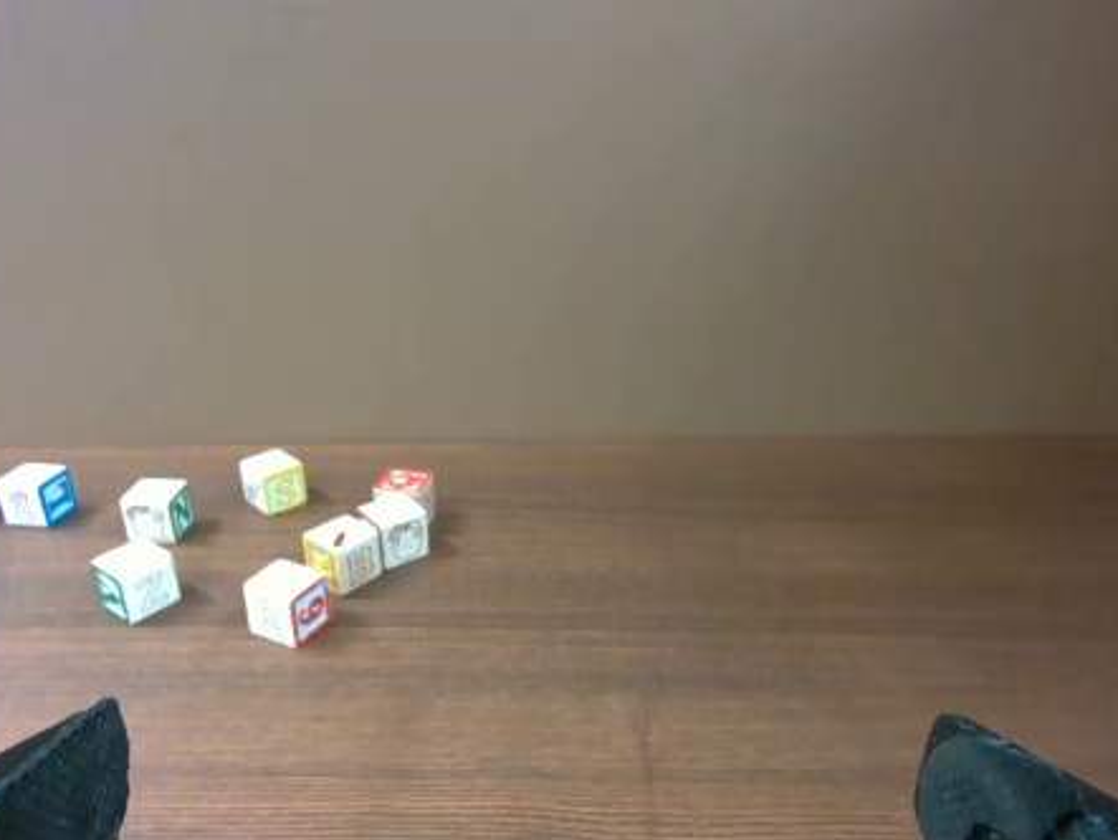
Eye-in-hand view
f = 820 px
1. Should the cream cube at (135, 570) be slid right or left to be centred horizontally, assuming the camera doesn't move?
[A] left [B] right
[B] right
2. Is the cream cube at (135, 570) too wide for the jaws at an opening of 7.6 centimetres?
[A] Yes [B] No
[B] No
